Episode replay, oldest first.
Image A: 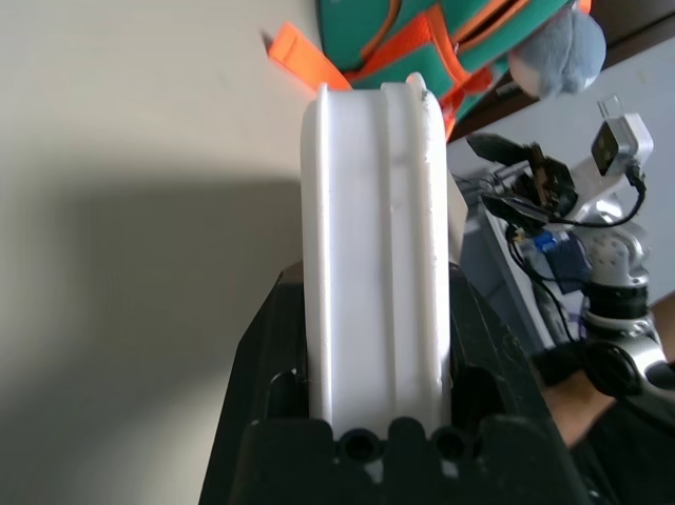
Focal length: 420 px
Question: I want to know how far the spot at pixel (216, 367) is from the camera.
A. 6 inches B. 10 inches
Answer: A

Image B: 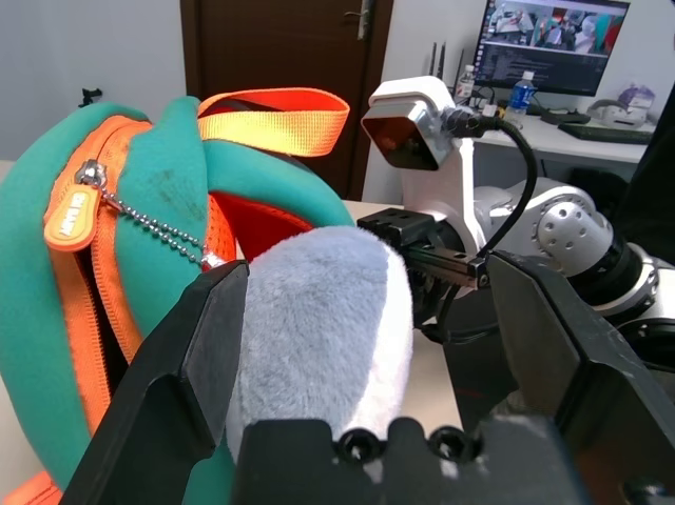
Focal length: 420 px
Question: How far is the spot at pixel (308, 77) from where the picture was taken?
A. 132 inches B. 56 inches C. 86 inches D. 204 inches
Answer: C

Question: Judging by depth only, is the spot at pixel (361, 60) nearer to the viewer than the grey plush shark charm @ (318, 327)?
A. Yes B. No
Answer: B

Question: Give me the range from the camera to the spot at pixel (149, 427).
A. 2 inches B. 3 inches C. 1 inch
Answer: B

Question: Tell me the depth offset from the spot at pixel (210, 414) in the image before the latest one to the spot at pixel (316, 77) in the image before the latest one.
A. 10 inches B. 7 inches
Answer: B

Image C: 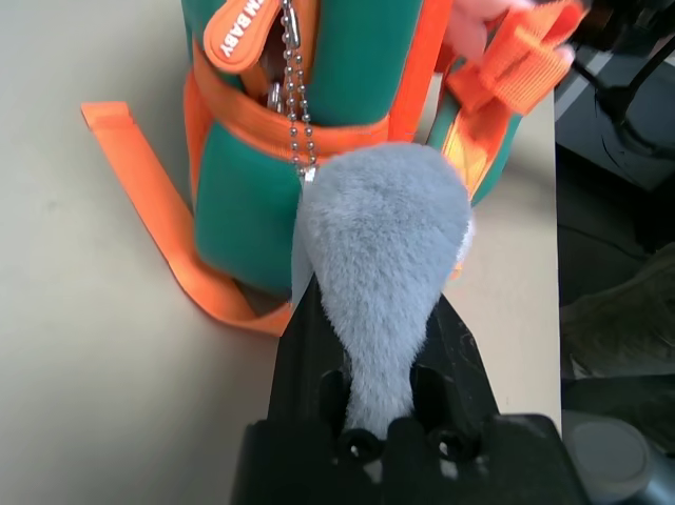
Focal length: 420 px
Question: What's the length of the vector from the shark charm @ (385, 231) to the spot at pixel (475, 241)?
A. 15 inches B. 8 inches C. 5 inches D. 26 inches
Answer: B

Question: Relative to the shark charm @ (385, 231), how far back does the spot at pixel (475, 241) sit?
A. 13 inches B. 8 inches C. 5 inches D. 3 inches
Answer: B

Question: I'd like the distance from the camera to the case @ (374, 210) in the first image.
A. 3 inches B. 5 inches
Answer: A

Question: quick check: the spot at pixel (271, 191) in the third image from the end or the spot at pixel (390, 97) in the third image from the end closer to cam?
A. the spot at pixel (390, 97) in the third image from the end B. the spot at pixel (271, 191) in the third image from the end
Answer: A

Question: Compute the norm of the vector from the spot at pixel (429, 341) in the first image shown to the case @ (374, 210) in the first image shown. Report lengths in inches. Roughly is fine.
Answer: 1 inch.

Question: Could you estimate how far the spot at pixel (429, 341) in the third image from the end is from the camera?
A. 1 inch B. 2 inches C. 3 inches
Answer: C

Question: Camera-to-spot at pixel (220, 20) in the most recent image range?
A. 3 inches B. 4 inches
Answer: B

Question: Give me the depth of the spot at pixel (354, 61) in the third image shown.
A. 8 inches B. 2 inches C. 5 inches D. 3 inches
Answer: C

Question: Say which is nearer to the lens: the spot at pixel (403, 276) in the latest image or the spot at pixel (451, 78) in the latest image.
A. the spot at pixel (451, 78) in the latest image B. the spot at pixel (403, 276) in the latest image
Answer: B

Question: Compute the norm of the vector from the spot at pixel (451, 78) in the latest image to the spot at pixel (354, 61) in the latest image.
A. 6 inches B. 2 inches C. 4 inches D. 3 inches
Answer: D

